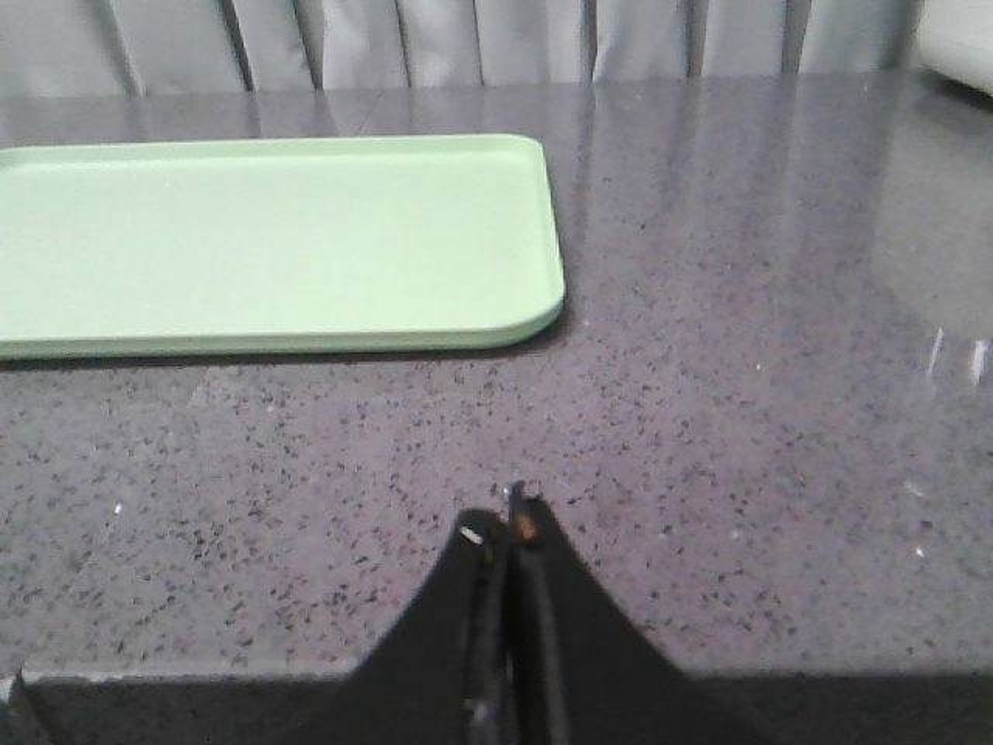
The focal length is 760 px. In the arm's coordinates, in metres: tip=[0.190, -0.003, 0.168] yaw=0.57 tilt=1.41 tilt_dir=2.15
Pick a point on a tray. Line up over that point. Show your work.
Tray: at (253, 247)
Going straight down, the gripper lands: below the image
Error right in the image ~ -0.128 m
Error up in the image ~ 0.277 m
Image right, in the arm's axes = (cos(yaw), sin(yaw)) = (cos(0.57), sin(0.57)) = (0.842, 0.540)
Image up, in the arm's axes = (-sin(yaw), cos(yaw)) = (-0.540, 0.842)
Move = error right * image right + error up * image up = -0.128 * (0.842, 0.540) + 0.277 * (-0.540, 0.842) = (-0.257, 0.164) m
Target = tip + move = (0.190, -0.003) + (-0.257, 0.164) = (-0.067, 0.161) m
Distance to move = sqrt((-0.257)**2 + 0.164**2) = 0.305 m
Lined up to begin with (within 0.02 m)? 0.305 >= 0.02, so no
